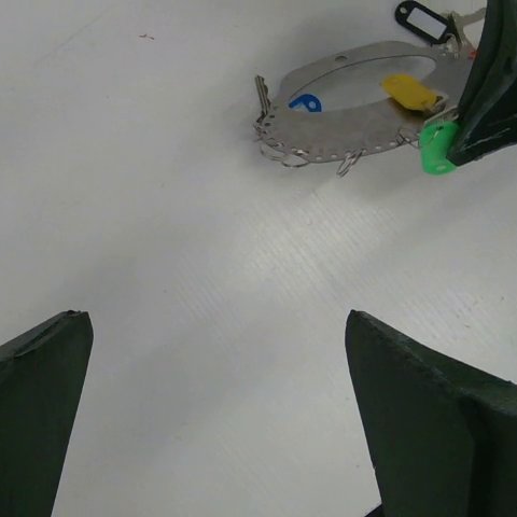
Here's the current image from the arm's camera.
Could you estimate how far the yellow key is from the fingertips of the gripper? Around 24.9 cm.
